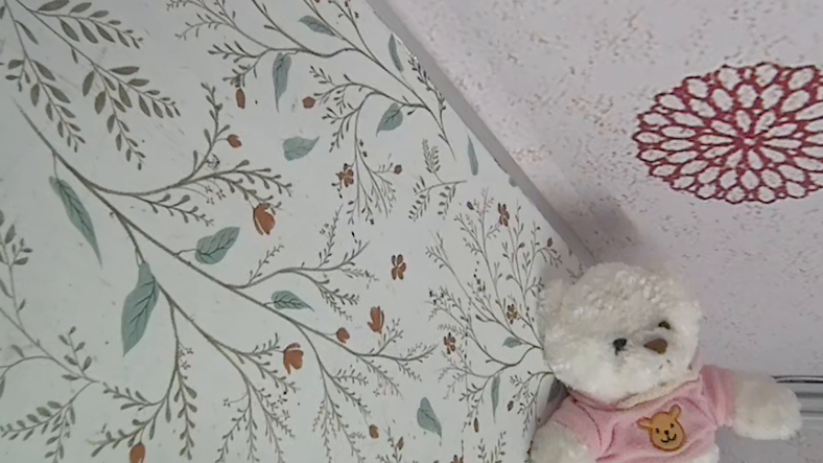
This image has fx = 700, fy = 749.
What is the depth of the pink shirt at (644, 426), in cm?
60.0
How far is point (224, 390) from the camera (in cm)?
36.1
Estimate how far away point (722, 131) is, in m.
0.557
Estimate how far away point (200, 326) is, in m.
0.355
